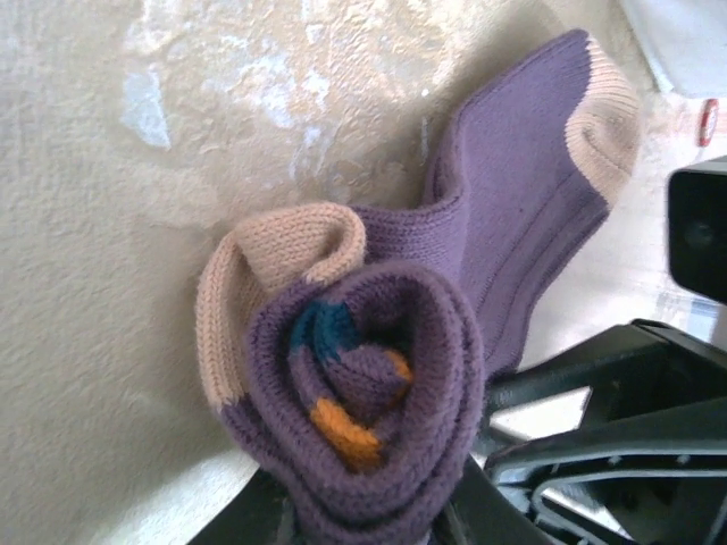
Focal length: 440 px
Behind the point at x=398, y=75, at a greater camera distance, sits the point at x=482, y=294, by 2.5 centimetres.
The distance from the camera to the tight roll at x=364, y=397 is 6.8 centimetres.
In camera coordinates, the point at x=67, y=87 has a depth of 6.2 centimetres.
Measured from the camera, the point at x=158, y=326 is 7.8 centimetres away.
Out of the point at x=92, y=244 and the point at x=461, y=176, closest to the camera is the point at x=92, y=244.
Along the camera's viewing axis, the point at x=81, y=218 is 6.6 centimetres out.
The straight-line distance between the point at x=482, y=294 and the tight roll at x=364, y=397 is 7.4 centimetres.
